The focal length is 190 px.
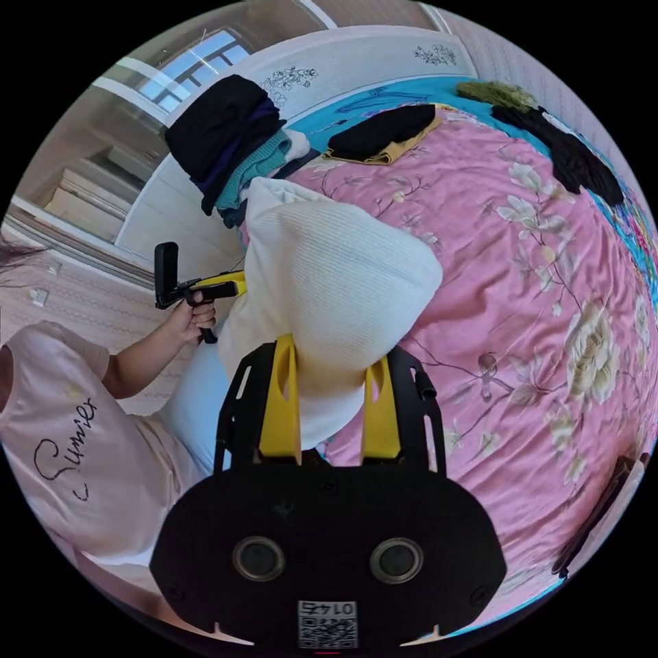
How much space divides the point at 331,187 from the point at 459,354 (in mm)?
568

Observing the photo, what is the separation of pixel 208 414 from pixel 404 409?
0.563 meters

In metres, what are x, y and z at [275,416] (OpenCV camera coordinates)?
(-0.022, 0.032, 0.070)

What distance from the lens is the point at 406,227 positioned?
0.364 meters

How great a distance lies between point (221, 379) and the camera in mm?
480

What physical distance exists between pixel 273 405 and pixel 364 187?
586 millimetres

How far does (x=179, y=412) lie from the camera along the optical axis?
0.436m

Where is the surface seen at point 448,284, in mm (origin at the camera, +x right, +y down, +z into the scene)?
(224, -96, 316)

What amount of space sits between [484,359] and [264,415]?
1.165 feet

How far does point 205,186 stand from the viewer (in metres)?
0.485

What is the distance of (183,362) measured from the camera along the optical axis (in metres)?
1.467

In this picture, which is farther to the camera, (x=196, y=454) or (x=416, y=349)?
(x=196, y=454)

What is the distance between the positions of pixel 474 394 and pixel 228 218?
99.2 centimetres

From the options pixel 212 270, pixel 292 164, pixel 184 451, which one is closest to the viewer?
pixel 184 451

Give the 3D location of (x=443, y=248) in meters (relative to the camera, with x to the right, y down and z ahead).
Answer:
(0.233, -0.179, 0.330)

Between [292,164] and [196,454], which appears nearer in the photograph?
[196,454]

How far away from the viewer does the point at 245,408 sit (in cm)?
7.1

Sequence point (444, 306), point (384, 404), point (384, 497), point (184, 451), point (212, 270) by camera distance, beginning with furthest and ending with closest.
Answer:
1. point (212, 270)
2. point (184, 451)
3. point (444, 306)
4. point (384, 404)
5. point (384, 497)

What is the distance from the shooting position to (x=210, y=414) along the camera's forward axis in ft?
1.468

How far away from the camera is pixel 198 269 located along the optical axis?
1.638m

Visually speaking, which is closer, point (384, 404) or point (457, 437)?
point (384, 404)

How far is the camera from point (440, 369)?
0.299 meters

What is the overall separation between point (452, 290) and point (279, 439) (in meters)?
0.373
